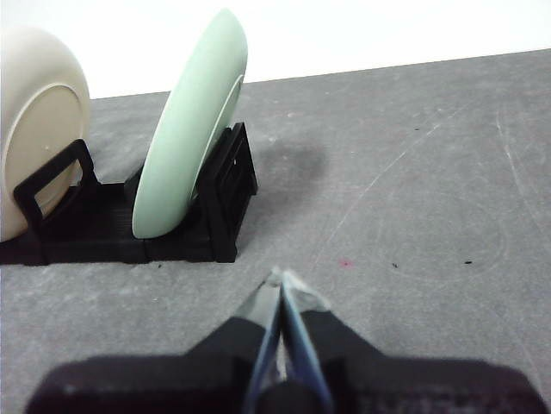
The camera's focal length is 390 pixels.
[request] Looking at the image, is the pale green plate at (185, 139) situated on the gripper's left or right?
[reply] left
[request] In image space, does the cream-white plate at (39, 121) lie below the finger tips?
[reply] no
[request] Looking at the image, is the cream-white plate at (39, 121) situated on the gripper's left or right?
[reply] left
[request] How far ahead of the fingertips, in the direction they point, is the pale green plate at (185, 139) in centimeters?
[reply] 12.6
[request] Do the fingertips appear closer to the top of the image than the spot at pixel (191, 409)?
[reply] yes
